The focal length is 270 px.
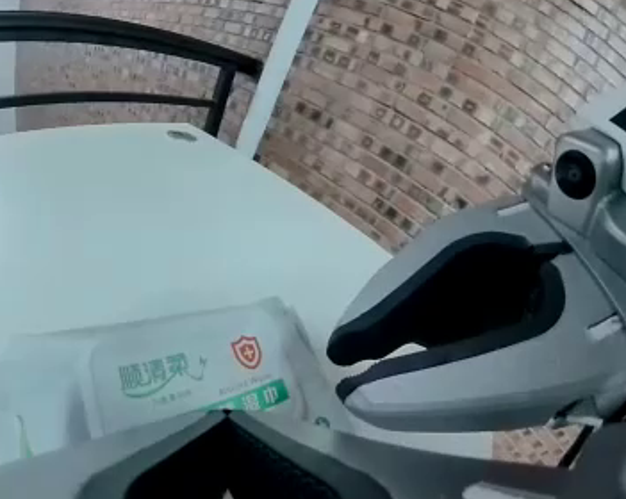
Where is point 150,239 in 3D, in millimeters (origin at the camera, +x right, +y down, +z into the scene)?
(-166, -14, 246)

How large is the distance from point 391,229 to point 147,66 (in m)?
1.794

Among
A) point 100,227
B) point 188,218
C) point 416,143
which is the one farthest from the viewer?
point 416,143

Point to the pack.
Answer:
(163, 376)

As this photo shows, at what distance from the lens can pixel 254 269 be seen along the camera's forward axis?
29.5cm

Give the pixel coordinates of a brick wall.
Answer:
(514,25)

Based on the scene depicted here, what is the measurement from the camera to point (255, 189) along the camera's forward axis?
0.454 m

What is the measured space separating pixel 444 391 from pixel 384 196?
43.92 inches

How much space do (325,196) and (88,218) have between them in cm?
107.2

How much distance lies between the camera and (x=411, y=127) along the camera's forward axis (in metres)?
1.020

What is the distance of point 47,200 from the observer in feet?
0.671

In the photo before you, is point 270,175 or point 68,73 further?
point 68,73

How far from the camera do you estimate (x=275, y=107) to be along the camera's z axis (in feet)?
3.924

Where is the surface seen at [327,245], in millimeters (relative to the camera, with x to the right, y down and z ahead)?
(22, -7, 419)

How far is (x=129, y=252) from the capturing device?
0.718 ft

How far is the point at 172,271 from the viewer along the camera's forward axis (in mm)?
230

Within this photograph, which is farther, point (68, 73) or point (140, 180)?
point (68, 73)

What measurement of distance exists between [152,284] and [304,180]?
3.628ft

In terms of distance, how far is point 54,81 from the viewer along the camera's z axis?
6.475 feet
